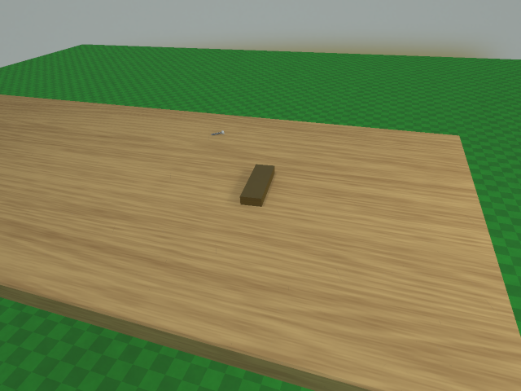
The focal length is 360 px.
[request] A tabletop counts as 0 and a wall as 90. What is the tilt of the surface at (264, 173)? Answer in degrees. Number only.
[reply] 0
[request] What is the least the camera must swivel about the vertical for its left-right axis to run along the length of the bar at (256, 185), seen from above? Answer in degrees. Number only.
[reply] 77
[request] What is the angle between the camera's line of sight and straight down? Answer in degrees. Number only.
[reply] 57
